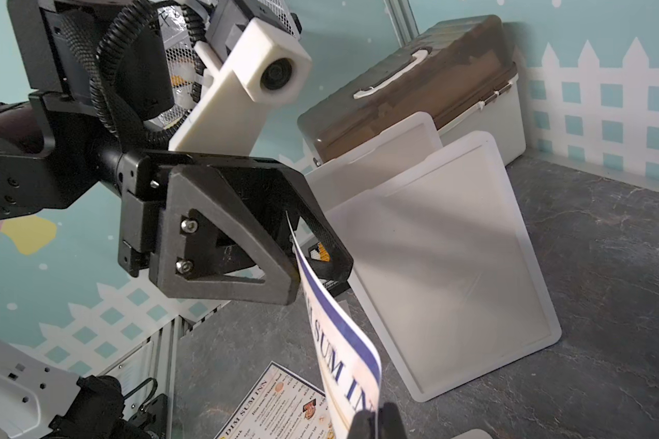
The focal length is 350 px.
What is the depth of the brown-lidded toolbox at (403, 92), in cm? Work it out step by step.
Physical size ~ 32.9 cm
Edge pixels: (307, 141), (509, 40)
Size in pixels = sqrt((509 - 307)**2 + (141 - 40)**2) = 226 px
Depth = focal length * physical size / size in pixels = 350 * 32.9 / 226 = 51.0 cm
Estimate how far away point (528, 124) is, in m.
0.622
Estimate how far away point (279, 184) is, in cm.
23.0
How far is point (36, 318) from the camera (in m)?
0.652
